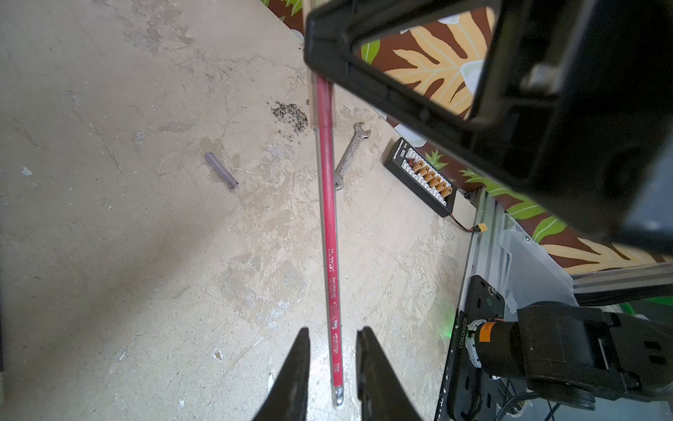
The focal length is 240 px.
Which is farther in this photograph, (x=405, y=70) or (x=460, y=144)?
(x=405, y=70)

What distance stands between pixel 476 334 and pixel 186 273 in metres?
0.372

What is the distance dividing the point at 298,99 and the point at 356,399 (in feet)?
1.271

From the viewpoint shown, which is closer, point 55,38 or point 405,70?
point 55,38

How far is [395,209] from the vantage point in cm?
38.3

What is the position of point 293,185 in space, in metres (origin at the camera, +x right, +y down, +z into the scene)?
(-0.058, -0.031, 0.316)

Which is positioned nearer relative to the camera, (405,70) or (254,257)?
(254,257)

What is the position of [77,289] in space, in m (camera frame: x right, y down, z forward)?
(-0.212, 0.061, 0.191)

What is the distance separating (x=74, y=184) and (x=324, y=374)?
0.972ft

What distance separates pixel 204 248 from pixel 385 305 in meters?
0.226

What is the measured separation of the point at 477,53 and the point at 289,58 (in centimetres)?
30.8

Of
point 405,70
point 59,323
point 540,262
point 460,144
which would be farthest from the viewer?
point 540,262

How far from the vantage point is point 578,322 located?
241 mm

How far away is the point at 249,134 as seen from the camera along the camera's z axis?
31.5cm

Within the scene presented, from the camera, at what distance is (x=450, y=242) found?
1.355 ft

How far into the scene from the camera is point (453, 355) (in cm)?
33.0

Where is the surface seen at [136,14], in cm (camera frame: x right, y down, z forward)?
(-26.4, -24.2, 30.6)

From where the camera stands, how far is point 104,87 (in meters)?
0.256

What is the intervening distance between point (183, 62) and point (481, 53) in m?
0.441

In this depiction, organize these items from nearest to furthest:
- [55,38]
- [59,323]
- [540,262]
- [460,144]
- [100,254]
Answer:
[460,144], [59,323], [100,254], [55,38], [540,262]

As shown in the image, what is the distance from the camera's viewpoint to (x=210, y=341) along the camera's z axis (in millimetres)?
218

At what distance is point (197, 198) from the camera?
10.12 inches

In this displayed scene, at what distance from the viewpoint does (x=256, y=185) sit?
0.293m
